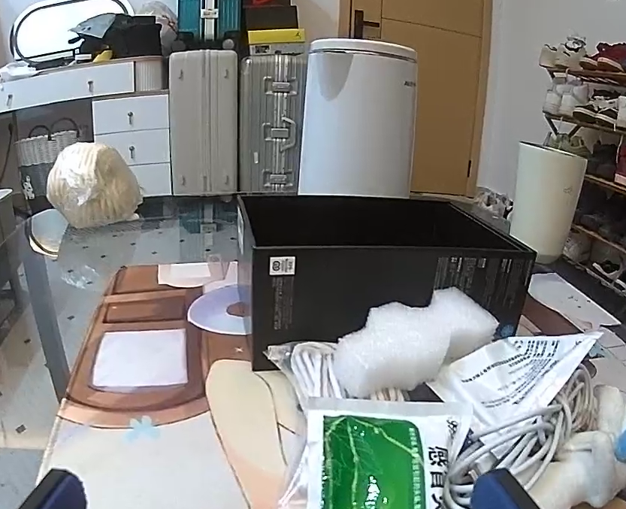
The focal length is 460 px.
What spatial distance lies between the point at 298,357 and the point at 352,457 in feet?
0.25

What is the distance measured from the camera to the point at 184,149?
6.485 feet

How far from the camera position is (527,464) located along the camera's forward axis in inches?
6.25

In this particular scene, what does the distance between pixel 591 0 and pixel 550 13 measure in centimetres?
31.6

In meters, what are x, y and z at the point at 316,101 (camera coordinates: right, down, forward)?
(0.006, -0.186, 0.536)

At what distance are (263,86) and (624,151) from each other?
1.49m

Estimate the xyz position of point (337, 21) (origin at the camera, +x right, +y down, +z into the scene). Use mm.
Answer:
(149, -1302, 2332)

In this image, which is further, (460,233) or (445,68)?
(445,68)

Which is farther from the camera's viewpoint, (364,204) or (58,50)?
(58,50)

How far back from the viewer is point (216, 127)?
196.7 centimetres

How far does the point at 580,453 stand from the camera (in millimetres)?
165

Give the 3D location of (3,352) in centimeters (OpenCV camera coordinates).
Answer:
(-20.9, 5.8, 25.6)

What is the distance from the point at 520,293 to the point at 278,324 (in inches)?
6.19

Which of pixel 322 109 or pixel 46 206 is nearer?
pixel 322 109

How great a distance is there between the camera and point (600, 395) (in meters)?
0.20

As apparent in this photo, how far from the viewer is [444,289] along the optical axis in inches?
10.00

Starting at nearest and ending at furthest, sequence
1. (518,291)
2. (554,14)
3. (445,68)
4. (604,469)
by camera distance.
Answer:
(604,469), (518,291), (554,14), (445,68)

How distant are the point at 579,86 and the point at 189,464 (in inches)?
79.05

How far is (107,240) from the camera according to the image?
46.6 cm

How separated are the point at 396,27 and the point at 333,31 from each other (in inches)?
14.60

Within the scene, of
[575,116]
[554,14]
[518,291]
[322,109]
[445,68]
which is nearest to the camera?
[518,291]

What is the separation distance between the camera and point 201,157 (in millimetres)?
2003

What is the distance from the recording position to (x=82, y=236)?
479mm
